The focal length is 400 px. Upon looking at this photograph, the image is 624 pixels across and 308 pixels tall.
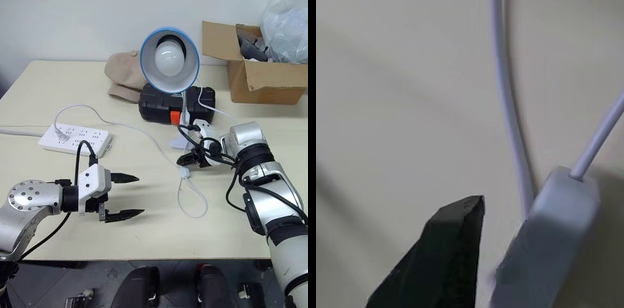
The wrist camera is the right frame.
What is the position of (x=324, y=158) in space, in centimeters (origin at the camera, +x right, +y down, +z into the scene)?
(-6.9, 0.2, 20.2)

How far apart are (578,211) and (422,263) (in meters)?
0.04

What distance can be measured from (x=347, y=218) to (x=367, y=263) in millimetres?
24

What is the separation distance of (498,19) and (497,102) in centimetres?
2.8

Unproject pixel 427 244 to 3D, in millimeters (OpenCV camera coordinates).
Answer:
(-8, 17, 76)

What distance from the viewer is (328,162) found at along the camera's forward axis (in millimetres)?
200

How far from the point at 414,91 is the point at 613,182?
9.1 centimetres

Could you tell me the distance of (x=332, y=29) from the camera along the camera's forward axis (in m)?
0.21

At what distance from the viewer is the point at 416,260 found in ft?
0.24

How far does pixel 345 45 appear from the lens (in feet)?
0.66

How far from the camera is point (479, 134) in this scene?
5.55 inches

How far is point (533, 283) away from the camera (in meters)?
0.09

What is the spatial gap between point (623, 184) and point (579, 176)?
1.4 centimetres

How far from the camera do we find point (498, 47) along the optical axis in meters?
0.14

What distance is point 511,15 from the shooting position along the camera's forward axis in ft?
0.45

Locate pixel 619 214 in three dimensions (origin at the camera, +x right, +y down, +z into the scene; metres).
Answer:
(0.039, 0.016, 0.101)

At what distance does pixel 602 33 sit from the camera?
0.369 ft
